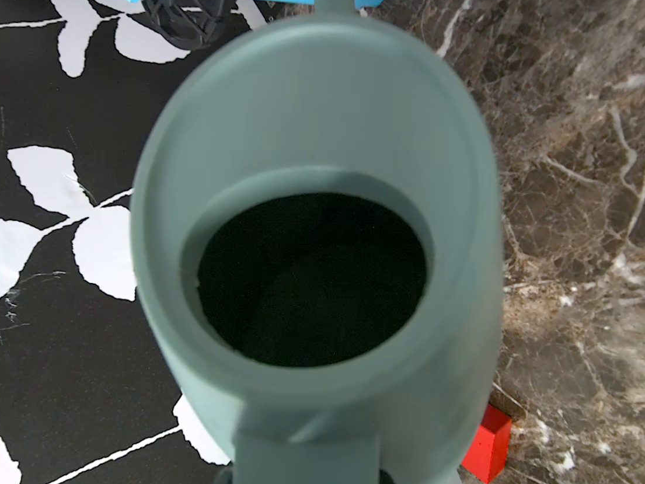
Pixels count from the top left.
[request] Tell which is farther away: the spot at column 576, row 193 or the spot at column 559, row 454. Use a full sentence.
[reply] For the spot at column 576, row 193 versus the spot at column 559, row 454, the deeper object is the spot at column 559, row 454.
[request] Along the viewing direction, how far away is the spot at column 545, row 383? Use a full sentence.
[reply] From the lens, the spot at column 545, row 383 is about 30.7 centimeters away.
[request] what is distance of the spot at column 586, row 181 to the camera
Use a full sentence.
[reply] The spot at column 586, row 181 appears at a camera distance of 25.3 centimeters.
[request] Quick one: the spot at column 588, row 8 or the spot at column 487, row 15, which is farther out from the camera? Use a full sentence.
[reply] Looking at the spot at column 487, row 15 and the spot at column 588, row 8, the one further back is the spot at column 487, row 15.
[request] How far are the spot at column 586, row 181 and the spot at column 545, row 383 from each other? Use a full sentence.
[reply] The 3D distance between the spot at column 586, row 181 and the spot at column 545, row 383 comes to 14.8 centimeters.
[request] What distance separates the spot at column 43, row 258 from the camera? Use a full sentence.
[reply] Relative to the camera, the spot at column 43, row 258 sits at a depth of 35.0 centimeters.
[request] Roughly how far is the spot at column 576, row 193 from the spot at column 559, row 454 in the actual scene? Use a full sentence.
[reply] As the crow flies, the spot at column 576, row 193 to the spot at column 559, row 454 is 19.7 centimeters.
